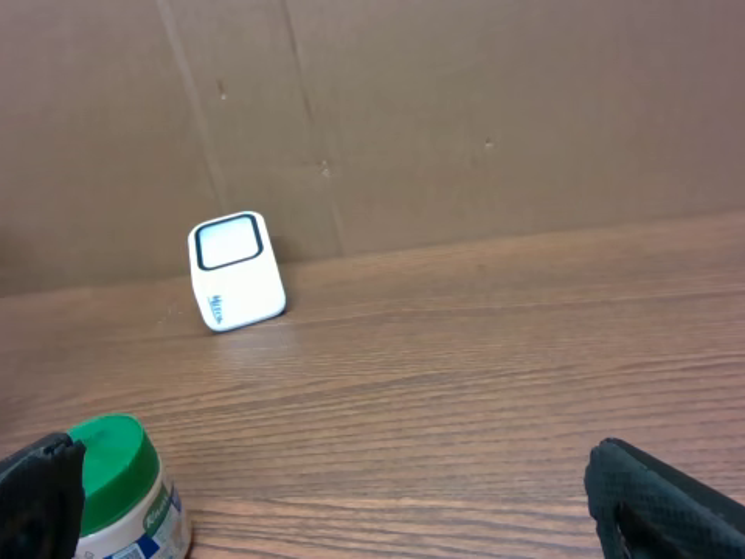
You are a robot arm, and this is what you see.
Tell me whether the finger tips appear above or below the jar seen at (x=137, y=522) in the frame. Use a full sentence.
In the frame, the finger tips are above the jar seen at (x=137, y=522).
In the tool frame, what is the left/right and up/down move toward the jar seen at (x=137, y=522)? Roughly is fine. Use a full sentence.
To center the jar seen at (x=137, y=522) on the tool axis, the gripper moves 11 cm left and 15 cm down.
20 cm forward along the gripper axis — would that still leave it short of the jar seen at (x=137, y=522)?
no
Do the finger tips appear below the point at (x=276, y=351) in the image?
Yes.
